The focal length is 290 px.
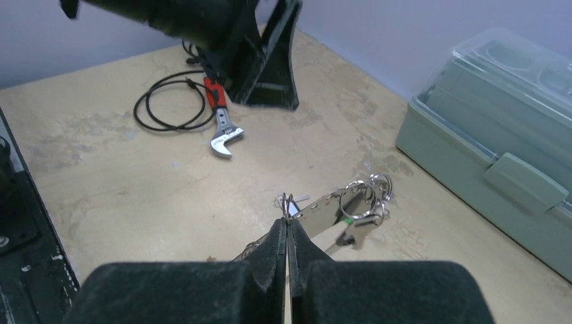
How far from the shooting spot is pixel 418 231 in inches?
18.56

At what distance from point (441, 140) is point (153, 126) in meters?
0.51

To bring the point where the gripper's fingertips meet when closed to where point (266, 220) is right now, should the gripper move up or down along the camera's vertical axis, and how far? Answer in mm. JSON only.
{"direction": "down", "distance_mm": 57}

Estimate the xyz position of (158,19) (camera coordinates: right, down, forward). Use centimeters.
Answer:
(-9.8, -10.7, 21.2)

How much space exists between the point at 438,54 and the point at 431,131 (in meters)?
0.24

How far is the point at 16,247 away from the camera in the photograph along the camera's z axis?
0.36 meters

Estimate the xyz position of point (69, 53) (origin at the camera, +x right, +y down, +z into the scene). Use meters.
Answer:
(-0.458, -0.231, 0.596)

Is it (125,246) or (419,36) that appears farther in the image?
(419,36)

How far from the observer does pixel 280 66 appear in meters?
0.27

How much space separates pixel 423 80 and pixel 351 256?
0.47m

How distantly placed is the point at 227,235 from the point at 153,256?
0.10m

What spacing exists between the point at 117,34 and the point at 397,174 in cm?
66.0

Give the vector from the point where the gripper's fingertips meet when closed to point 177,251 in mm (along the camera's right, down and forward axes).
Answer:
(-154, 90, 249)

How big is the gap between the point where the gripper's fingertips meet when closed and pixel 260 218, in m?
0.31

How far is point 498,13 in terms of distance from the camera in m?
0.52

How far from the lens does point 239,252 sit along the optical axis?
0.41m

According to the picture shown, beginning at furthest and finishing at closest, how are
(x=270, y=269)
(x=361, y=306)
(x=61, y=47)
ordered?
(x=61, y=47)
(x=270, y=269)
(x=361, y=306)

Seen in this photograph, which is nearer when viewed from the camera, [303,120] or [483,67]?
[483,67]

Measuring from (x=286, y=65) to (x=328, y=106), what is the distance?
1.268 ft

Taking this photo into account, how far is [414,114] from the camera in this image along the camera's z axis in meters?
0.51

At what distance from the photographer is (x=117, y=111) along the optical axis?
0.55m

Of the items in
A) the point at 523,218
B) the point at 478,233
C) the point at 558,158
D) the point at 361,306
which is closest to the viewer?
the point at 361,306

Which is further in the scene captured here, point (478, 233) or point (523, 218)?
point (478, 233)

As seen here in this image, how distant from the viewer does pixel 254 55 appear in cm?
23.8

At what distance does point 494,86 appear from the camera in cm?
41.6

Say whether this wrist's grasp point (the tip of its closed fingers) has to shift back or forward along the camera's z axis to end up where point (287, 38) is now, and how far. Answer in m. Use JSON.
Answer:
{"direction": "forward", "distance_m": 0.095}

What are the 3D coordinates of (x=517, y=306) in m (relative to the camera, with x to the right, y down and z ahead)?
(0.324, 0.202, 0.416)
